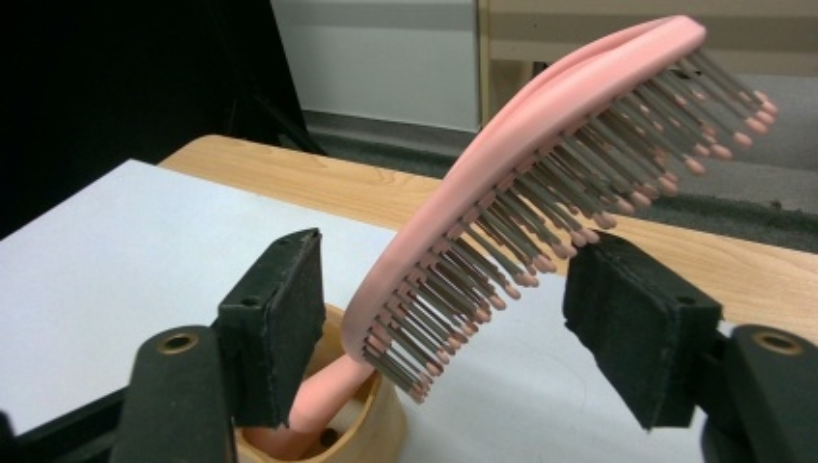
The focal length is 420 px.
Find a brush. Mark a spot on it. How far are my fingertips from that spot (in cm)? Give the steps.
Where the fingertips would meet: pixel (441, 255), depth ≈ 11.2 cm
Brush: pixel (635, 108), depth ≈ 7.0 cm
Forward = object depth − fingertip depth = 7.0 − 11.2 = -4.2 cm
Right of the fingertips ≈ 3.0 cm
Down from the fingertips ≈ -2.7 cm
Distance = √(forward² + right² + down²) = √((-4.2)² + 3.0² + (-2.7)²) = 5.8 cm
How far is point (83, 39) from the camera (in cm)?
103.7
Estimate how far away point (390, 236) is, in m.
0.327
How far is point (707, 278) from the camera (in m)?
0.284
